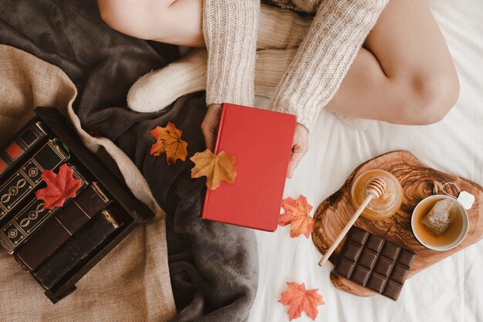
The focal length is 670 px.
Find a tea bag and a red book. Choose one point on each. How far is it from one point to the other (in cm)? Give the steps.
Tea bag: pixel (440, 216), depth ≈ 110.6 cm
Red book: pixel (252, 167), depth ≈ 96.1 cm
Offset across the image ≈ 32.4 cm
Depth offset = 110.6 - 96.1 = 14.5 cm
Straight-line distance = sqrt(offset across the image^2 + depth offset^2) = sqrt(32.4^2 + 14.5^2) = 35.5 cm
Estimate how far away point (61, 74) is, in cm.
113.1
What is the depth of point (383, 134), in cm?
117.0
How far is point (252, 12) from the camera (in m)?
1.079
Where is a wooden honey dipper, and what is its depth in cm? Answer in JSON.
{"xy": [372, 194], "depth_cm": 110.3}
